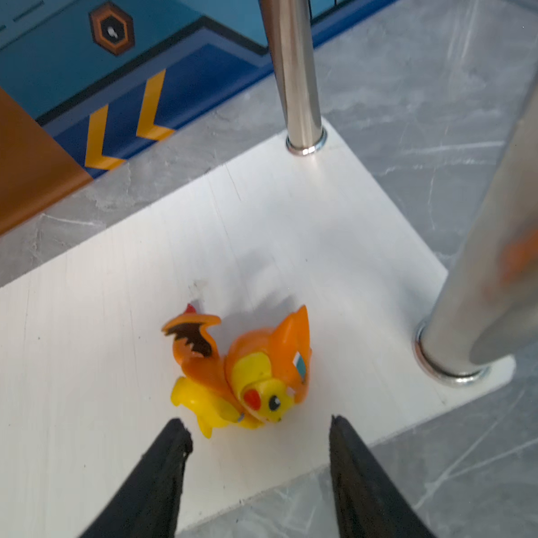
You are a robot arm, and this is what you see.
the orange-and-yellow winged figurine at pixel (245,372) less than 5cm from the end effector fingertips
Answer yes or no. yes
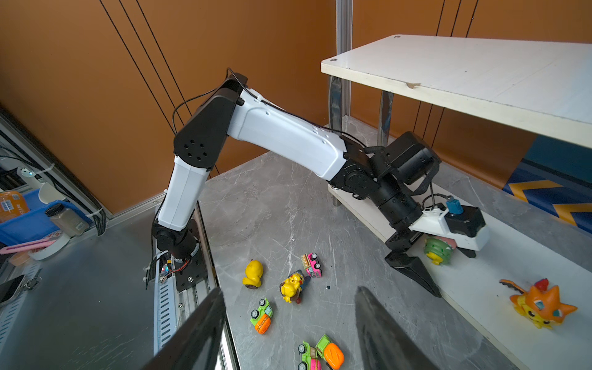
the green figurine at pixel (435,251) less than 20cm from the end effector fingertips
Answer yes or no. no
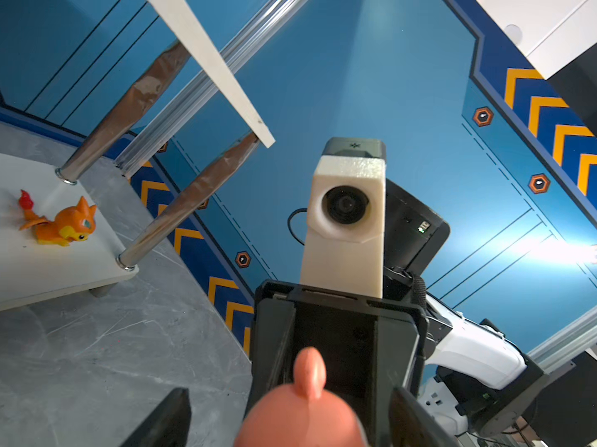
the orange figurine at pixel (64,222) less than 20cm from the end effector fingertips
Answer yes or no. no
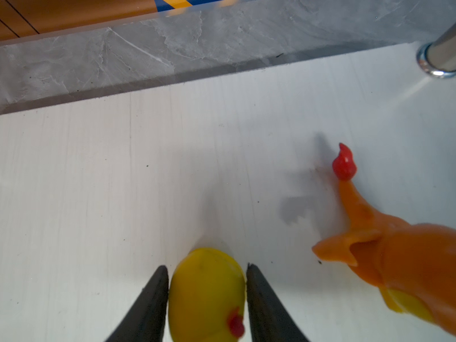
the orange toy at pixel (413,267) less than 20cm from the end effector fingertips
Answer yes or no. yes
